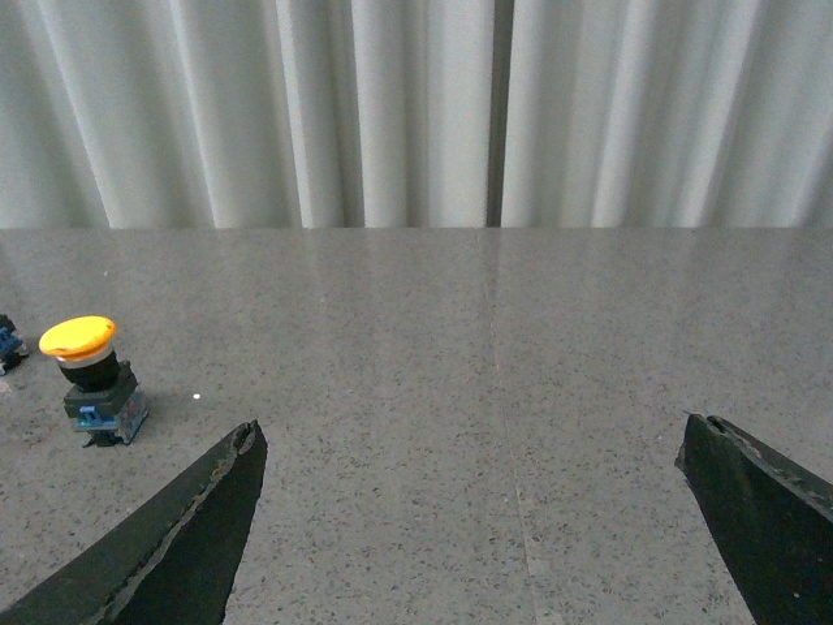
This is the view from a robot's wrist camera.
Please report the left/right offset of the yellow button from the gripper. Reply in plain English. Roughly 19.9 cm to the left for the yellow button.
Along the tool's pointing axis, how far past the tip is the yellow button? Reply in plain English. Something like 16.7 cm.
